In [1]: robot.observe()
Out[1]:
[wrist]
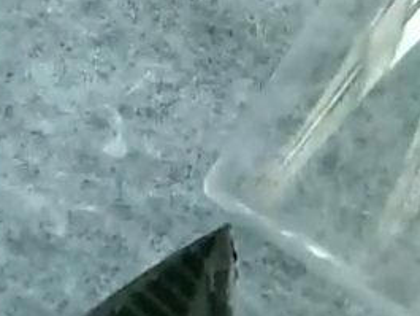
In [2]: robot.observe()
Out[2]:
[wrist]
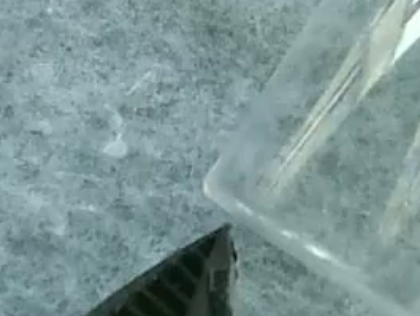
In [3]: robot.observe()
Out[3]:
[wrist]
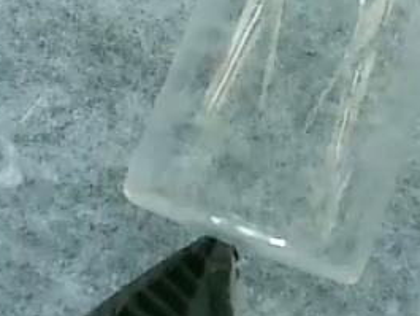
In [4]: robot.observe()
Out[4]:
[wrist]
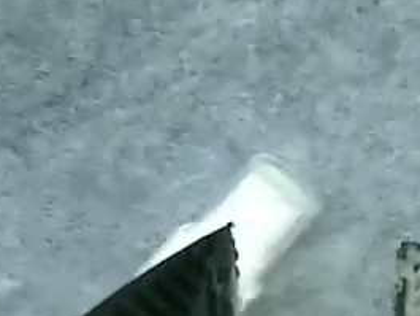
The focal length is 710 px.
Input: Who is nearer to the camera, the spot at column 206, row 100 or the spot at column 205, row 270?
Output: The spot at column 205, row 270
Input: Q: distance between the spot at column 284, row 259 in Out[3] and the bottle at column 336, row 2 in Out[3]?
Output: About 0.052 meters
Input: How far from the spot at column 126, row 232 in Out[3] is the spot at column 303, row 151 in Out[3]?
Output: About 0.038 meters
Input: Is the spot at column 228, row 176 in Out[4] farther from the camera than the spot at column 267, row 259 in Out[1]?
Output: Yep
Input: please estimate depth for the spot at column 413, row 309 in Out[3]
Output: About 0.133 meters
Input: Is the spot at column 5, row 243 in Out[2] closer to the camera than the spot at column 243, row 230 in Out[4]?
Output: Yep
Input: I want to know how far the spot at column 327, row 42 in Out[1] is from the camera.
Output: About 0.140 meters
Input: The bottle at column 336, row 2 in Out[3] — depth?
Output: About 0.141 meters
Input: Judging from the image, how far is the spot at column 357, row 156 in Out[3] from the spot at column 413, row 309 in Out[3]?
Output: About 0.030 meters
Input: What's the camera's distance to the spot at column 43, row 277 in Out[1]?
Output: About 0.141 meters
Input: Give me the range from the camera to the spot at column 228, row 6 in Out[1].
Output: About 0.144 meters
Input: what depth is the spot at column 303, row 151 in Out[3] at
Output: About 0.138 meters
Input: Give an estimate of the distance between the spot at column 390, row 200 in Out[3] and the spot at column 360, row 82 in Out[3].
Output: About 0.024 meters
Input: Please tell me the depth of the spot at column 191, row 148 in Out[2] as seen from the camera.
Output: About 0.142 meters
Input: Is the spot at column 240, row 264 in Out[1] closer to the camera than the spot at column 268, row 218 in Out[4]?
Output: Yep
